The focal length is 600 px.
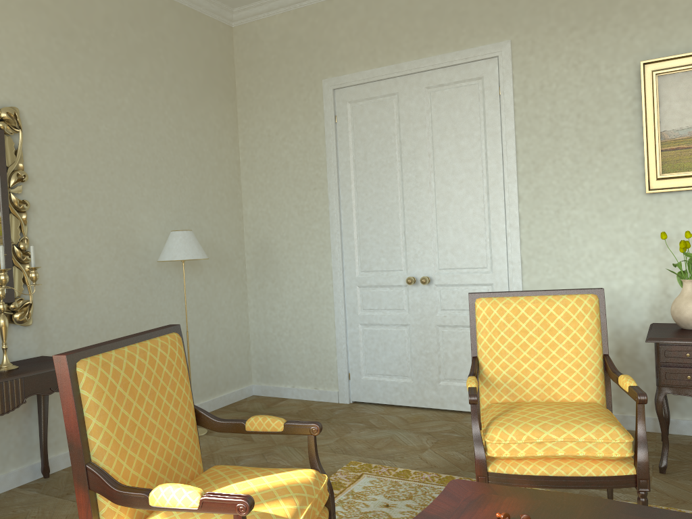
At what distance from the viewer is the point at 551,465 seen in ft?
8.12

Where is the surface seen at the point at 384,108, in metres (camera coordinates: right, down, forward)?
(0.32, -1.25, 4.96)

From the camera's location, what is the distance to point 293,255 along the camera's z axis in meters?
5.44

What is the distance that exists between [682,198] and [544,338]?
68.8 inches

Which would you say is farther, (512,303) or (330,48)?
(330,48)

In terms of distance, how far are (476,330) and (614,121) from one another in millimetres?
2041

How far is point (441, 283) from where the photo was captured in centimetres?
478

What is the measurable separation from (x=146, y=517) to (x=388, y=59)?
3.99 meters

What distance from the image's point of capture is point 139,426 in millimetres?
1956

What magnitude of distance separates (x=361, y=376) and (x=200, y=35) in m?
3.30

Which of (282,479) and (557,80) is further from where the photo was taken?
(557,80)

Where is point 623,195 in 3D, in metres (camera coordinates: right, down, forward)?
(1.90, -0.44, 4.10)

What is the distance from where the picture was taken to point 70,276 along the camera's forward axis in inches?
160

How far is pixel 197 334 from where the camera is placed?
201 inches

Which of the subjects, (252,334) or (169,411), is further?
(252,334)

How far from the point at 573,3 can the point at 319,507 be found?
150 inches

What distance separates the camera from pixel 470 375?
2.92 metres

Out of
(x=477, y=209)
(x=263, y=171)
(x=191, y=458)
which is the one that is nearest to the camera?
(x=191, y=458)

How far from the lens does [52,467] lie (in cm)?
387

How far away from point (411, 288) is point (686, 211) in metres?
2.03

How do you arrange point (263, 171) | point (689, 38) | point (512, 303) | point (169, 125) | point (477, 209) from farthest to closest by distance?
point (263, 171) → point (169, 125) → point (477, 209) → point (689, 38) → point (512, 303)

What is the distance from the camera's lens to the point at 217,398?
17.3ft

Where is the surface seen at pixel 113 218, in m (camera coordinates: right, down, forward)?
(-1.70, -0.30, 4.38)
